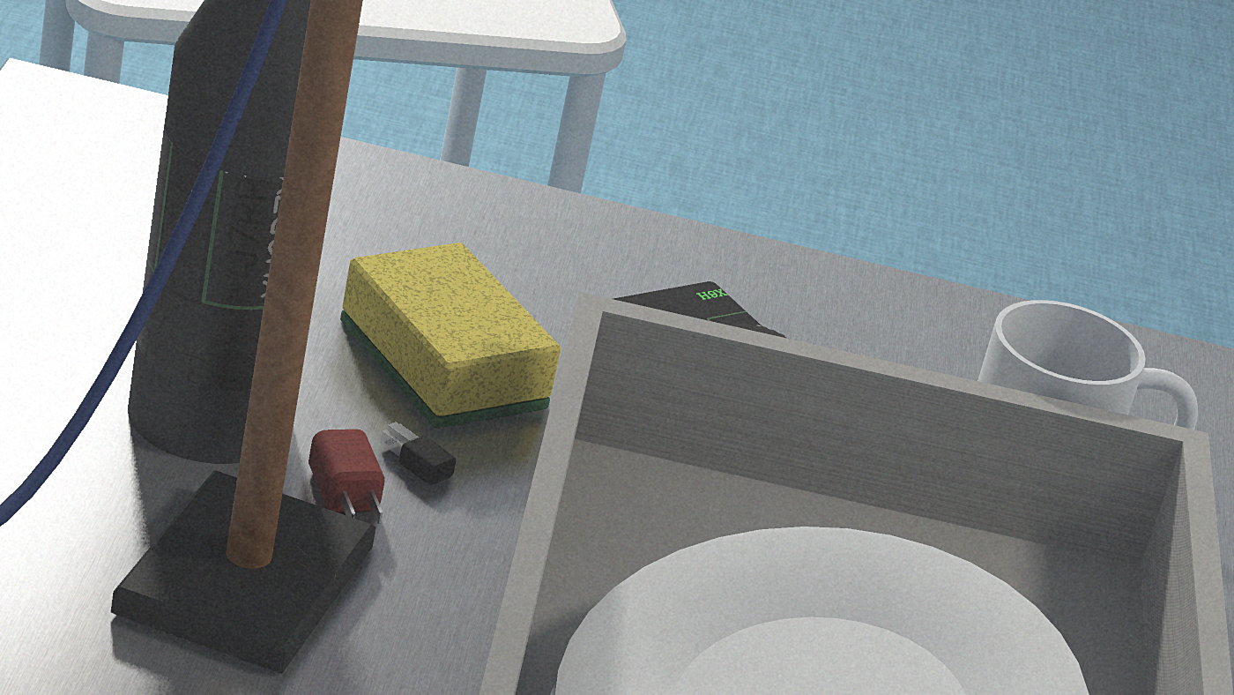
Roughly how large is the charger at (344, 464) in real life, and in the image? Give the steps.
Actual span: about 4.1 cm
Endpoints: (330, 430), (363, 511)
Span in pixels = sqrt((363 - 330)^2 + (511 - 430)^2) = 87 px
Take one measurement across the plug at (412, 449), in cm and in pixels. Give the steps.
Actual span: about 3.9 cm
Endpoints: (385, 429), (450, 477)
Span in pixels = sqrt((450 - 385)^2 + (477 - 429)^2) = 81 px
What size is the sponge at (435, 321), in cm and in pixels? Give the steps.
Actual span: about 11.0 cm
Endpoints: (372, 255), (522, 413)
Span in pixels = sqrt((522 - 372)^2 + (413 - 255)^2) = 218 px
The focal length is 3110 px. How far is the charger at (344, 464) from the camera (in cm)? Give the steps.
Distance = focal length * actual span / span in pixels = 3110 * 4.1 / 87 = 146.6 cm
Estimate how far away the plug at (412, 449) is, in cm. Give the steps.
Distance = focal length * actual span / span in pixels = 3110 * 3.9 / 81 = 149.7 cm
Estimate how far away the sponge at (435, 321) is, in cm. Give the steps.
Distance = focal length * actual span / span in pixels = 3110 * 11.0 / 218 = 156.9 cm
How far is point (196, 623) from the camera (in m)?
1.288
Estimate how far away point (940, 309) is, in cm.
165.3
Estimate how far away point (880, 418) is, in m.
1.450
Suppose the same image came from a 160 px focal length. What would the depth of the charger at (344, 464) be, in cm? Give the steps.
Distance = focal length * actual span / span in pixels = 160 * 4.1 / 87 = 7.5 cm
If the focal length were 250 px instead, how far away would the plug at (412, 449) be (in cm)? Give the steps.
Distance = focal length * actual span / span in pixels = 250 * 3.9 / 81 = 12.0 cm
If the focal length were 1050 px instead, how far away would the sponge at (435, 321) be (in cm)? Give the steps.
Distance = focal length * actual span / span in pixels = 1050 * 11.0 / 218 = 53.0 cm
